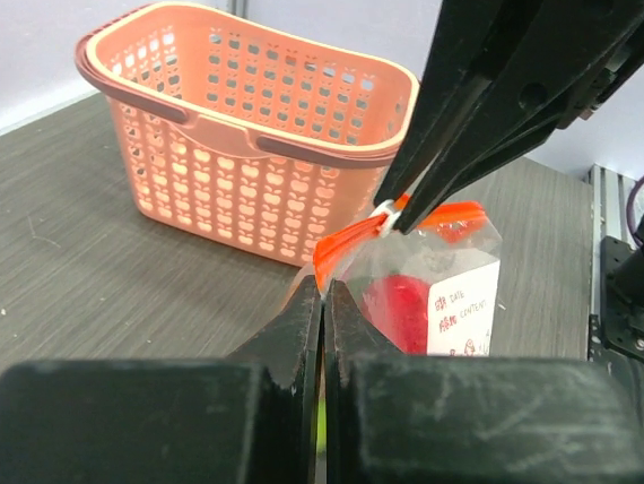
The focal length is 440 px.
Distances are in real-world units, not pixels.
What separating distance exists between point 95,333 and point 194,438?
39.8 cm

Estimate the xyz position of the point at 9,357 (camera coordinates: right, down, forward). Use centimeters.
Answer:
(-24.7, 9.2, 35.0)

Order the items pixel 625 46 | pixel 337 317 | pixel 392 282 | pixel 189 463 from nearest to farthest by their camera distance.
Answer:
1. pixel 189 463
2. pixel 337 317
3. pixel 625 46
4. pixel 392 282

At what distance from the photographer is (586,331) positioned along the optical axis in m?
0.485

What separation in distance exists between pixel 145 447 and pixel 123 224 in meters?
0.481

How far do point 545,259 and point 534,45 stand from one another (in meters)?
0.494

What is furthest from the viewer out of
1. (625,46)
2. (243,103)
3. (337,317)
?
(243,103)

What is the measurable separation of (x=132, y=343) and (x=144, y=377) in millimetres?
382

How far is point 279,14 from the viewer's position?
84.3 cm

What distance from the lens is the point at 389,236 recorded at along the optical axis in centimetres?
19.8

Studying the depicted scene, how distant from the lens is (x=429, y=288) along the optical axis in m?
0.218

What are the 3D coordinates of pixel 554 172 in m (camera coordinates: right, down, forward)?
(0.382, -0.114, 0.720)

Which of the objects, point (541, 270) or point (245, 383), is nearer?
point (245, 383)

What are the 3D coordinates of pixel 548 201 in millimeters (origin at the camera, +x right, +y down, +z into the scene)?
(338, -60, 654)

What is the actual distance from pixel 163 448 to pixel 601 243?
27.27 inches

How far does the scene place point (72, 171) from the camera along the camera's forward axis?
0.510 meters

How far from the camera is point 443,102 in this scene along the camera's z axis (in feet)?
0.510

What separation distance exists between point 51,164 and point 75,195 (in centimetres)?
6.4

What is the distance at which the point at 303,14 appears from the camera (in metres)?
0.823

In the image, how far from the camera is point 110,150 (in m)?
0.547

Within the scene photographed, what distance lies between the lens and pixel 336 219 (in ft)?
1.323

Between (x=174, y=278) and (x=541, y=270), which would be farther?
(x=541, y=270)

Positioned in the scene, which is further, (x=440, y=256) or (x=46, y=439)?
(x=440, y=256)
